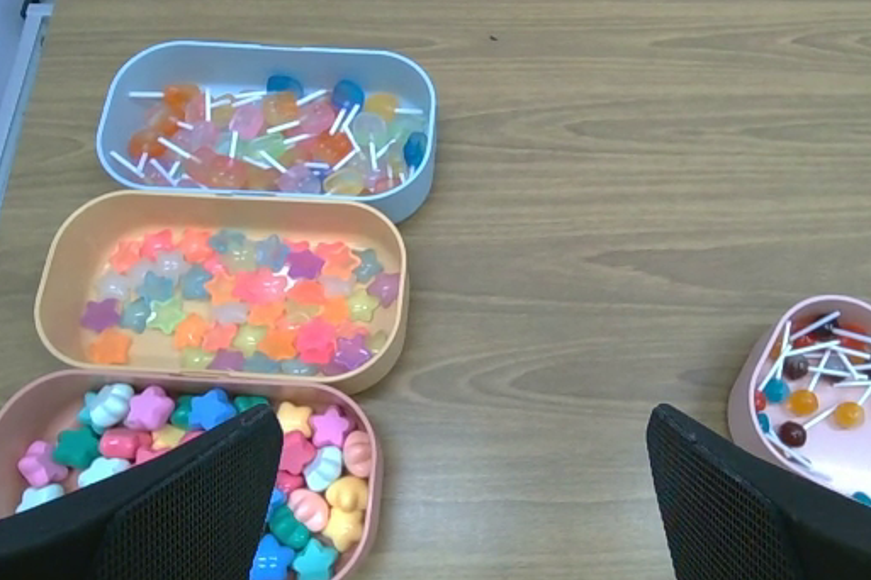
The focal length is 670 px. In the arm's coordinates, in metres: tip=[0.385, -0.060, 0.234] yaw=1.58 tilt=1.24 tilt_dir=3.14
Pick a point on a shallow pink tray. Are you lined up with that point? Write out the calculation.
Shallow pink tray: at (870, 457)
Going straight down, the gripper lands at: (467, 519)
Gap right in the picture ~ 0.220 m
Gap up in the picture ~ 0.031 m
Picture right, in the arm's axes = (cos(yaw), sin(yaw)) = (cos(1.58), sin(1.58)) = (-0.009, 1.000)
Picture up, in the arm's axes = (-sin(yaw), cos(yaw)) = (-1.000, -0.009)
Move = gap right * picture right + gap up * picture up = 0.220 * (-0.009, 1.000) + 0.031 * (-1.000, -0.009) = (-0.033, 0.220) m
Goal = tip + move = (0.385, -0.060) + (-0.033, 0.220) = (0.352, 0.160) m
Distance to move = sqrt((-0.033)**2 + 0.220**2) = 0.222 m
Lined up (within 0.02 m)? 0.222 >= 0.02, so no
